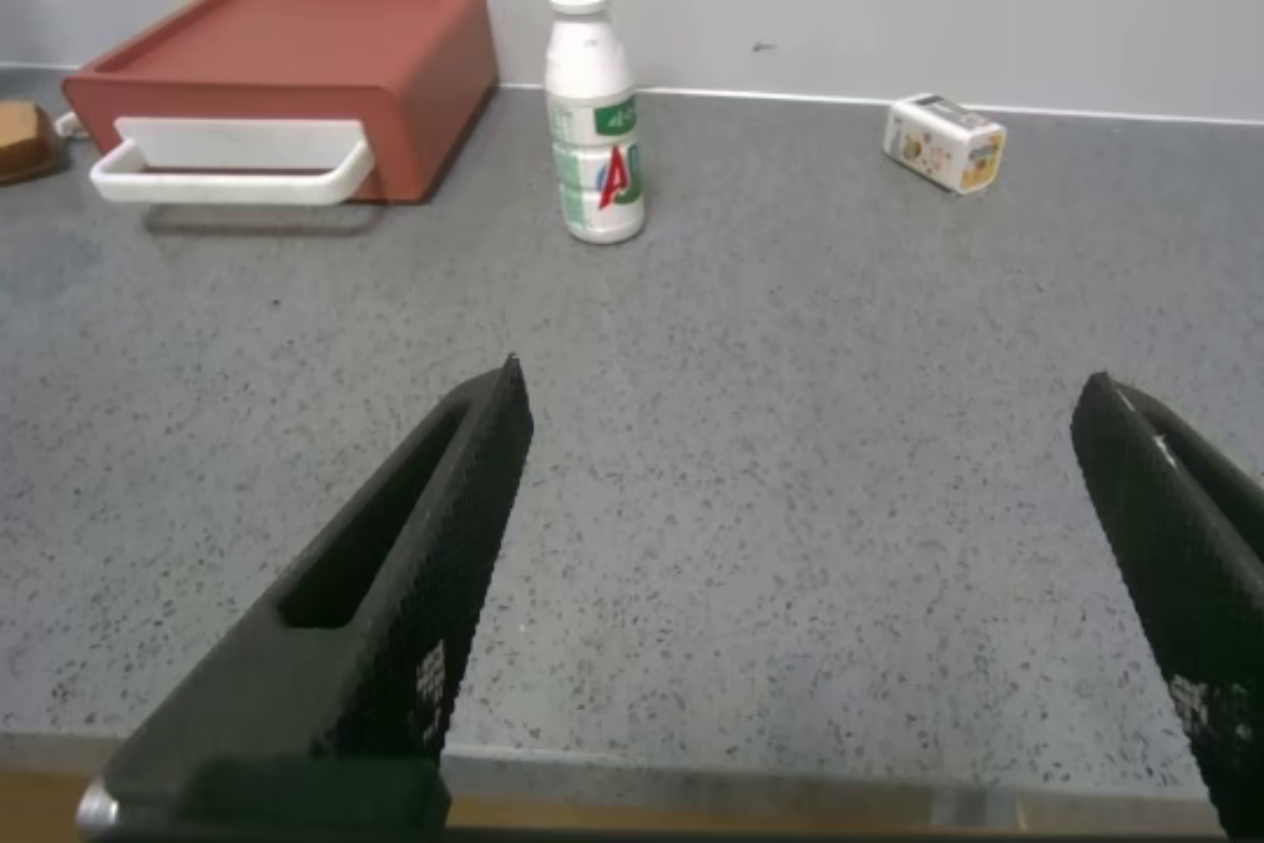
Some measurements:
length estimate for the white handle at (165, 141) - 156 mm
